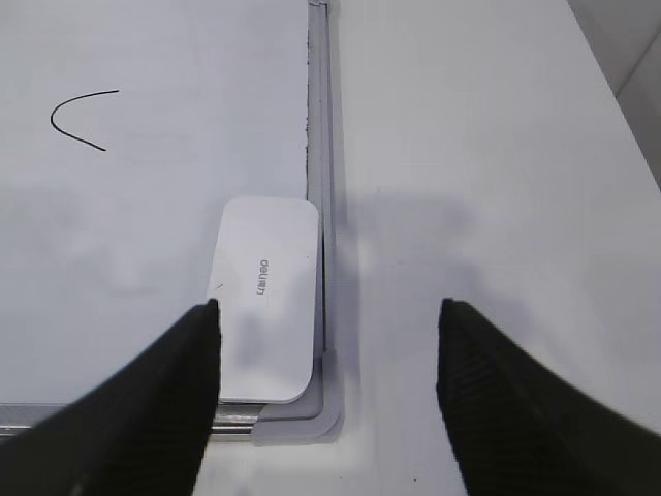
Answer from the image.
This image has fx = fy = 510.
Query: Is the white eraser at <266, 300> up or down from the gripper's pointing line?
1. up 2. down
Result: 2
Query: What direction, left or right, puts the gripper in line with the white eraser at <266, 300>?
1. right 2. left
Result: 2
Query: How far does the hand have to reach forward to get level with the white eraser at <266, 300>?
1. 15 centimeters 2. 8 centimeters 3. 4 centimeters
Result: 1
